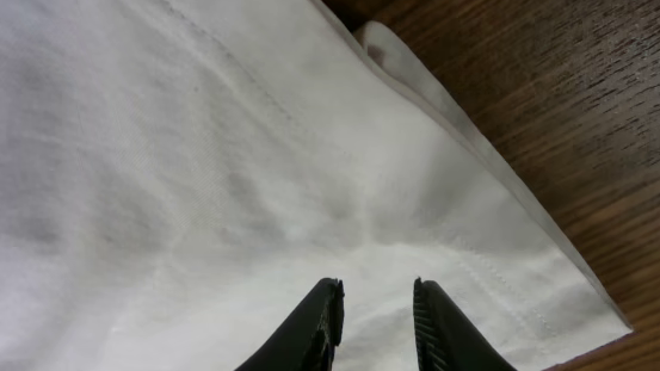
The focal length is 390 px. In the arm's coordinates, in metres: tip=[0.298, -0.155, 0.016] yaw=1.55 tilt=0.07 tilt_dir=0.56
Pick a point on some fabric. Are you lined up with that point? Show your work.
Fabric: pixel (229, 168)
Going straight down, the gripper lands at: (375, 233)
Gap right in the image ≈ -0.039 m
Gap up in the image ≈ 0.022 m
Image right, in the arm's axes = (cos(yaw), sin(yaw)) = (cos(1.55), sin(1.55)) = (0.021, 1.000)
Image up, in the arm's axes = (-sin(yaw), cos(yaw)) = (-1.000, 0.021)
Move = gap right · image right + gap up · image up = -0.039 · (0.021, 1.000) + 0.022 · (-1.000, 0.021) = (-0.023, -0.039) m
New position = tip + move = (0.298, -0.155) + (-0.023, -0.039) = (0.275, -0.194) m
Length of the move = √((-0.023)² + (-0.039)²) = 0.045 m
Lined up (within 0.02 m)? 0.045 ≥ 0.02, so no
